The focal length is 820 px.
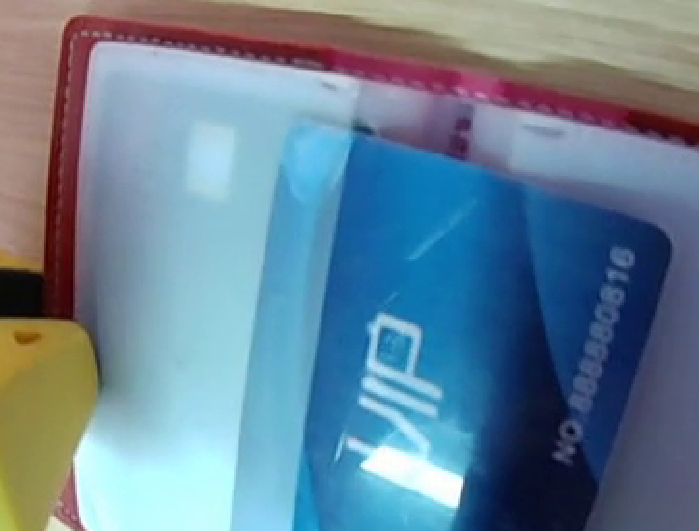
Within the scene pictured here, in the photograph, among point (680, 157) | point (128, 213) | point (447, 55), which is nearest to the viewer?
point (680, 157)

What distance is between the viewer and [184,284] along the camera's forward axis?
12.5 centimetres

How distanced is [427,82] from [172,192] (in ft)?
0.146

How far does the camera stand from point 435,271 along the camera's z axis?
101 millimetres

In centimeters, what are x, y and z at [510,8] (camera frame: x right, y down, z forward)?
(2.1, -3.4, 10.3)

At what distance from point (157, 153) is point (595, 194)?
0.225ft

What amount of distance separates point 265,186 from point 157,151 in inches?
0.88

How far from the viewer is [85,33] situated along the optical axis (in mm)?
136

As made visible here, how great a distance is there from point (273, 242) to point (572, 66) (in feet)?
0.155

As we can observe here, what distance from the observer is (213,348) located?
0.405ft

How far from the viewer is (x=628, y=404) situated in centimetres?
9.1

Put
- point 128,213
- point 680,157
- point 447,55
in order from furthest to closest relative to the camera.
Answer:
point 128,213, point 447,55, point 680,157

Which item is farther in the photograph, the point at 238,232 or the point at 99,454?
the point at 99,454

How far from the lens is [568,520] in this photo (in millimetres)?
96

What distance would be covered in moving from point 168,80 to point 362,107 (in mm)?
35

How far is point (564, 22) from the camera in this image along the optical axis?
10.0 centimetres

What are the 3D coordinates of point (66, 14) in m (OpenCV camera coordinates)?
(-0.057, -0.049, 0.148)

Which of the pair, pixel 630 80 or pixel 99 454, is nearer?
pixel 630 80

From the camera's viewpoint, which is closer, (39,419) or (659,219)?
(659,219)

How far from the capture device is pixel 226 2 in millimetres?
127

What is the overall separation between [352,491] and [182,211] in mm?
49

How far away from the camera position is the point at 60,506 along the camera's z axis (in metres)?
0.160

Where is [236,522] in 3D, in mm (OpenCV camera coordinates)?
(-19, 41, 127)
